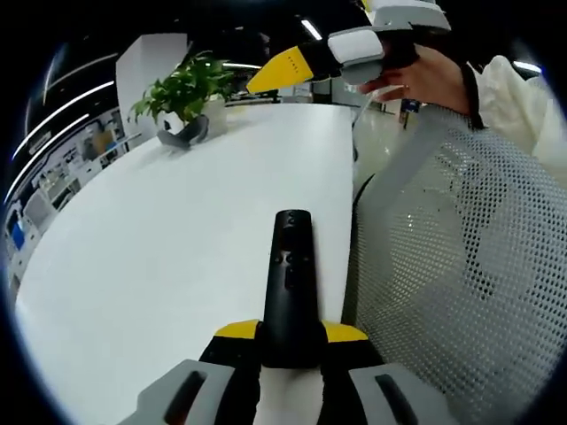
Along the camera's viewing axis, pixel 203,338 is 11.5 cm out.
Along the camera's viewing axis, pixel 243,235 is 19.6 cm out.
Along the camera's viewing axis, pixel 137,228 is 20.8 cm out.
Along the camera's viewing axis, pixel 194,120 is 47.3 cm out.
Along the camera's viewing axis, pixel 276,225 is 17.6 cm out.
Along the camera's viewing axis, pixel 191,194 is 26.4 cm out.
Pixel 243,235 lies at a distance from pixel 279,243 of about 6.1 cm.
